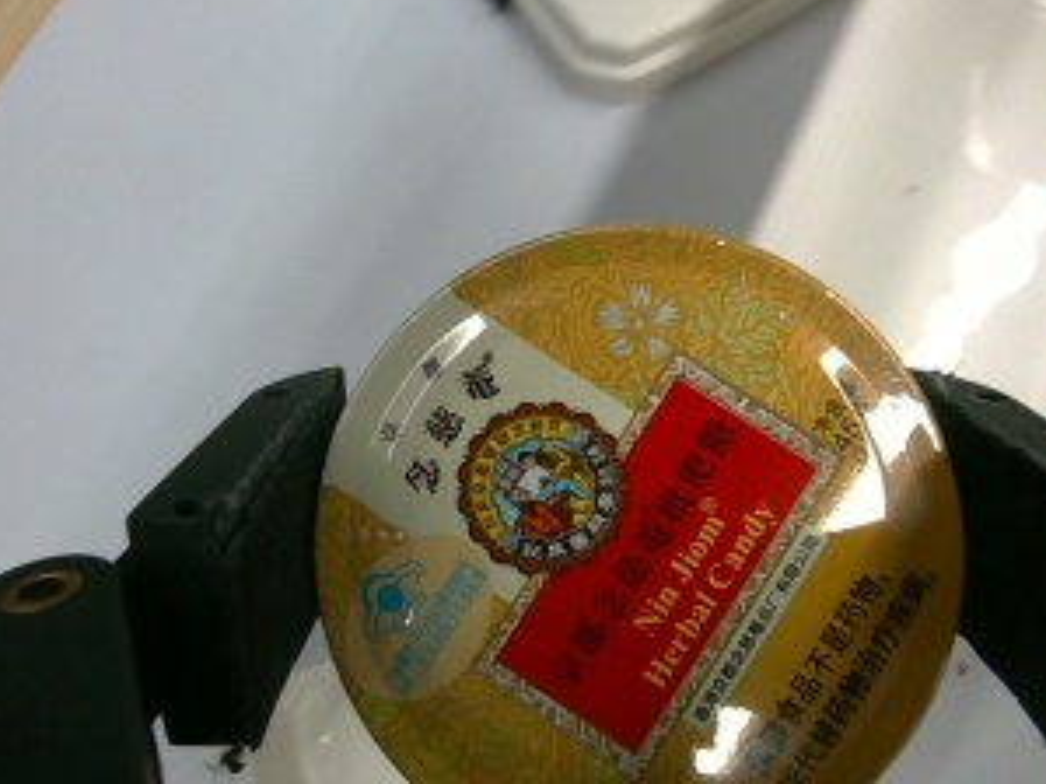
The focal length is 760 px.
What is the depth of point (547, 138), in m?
0.287
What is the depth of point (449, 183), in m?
0.285
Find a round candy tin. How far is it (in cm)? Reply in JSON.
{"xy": [641, 554], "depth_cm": 6.8}
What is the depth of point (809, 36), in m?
0.291
